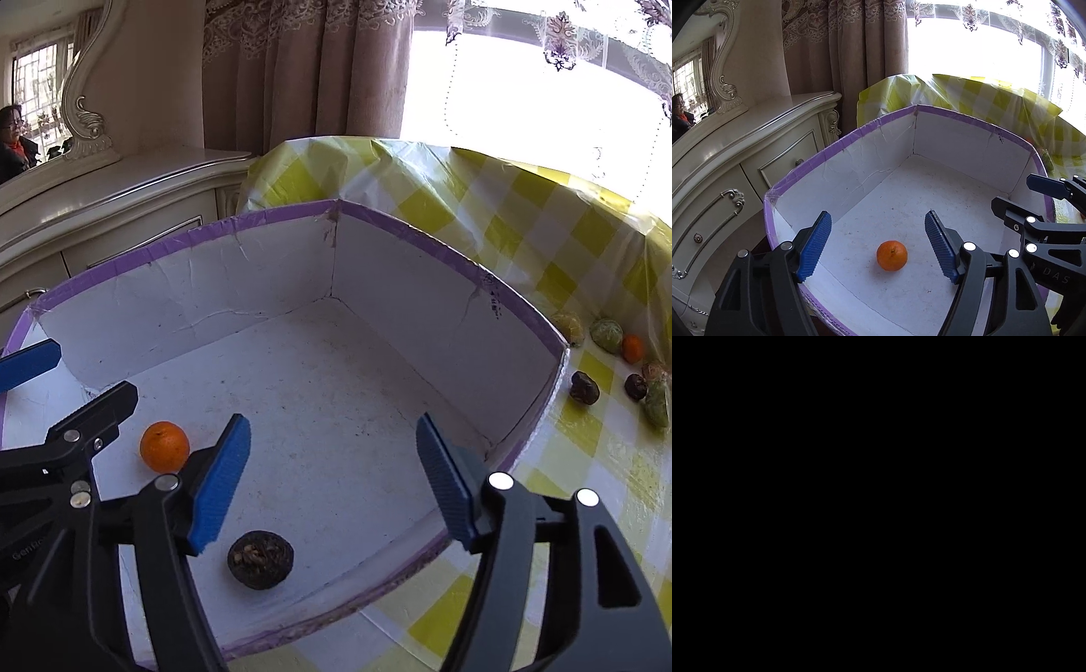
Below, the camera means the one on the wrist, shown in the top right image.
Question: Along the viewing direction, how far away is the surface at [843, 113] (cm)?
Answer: ~53.1 centimeters.

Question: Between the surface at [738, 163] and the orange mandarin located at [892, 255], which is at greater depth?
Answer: The surface at [738, 163].

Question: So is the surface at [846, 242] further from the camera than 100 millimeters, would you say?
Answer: Yep.

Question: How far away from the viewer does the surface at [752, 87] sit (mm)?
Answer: ~520 millimeters.

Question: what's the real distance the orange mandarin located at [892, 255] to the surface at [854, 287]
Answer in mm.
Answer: ~66 millimeters.

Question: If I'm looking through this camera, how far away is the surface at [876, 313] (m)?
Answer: ~0.131 meters.

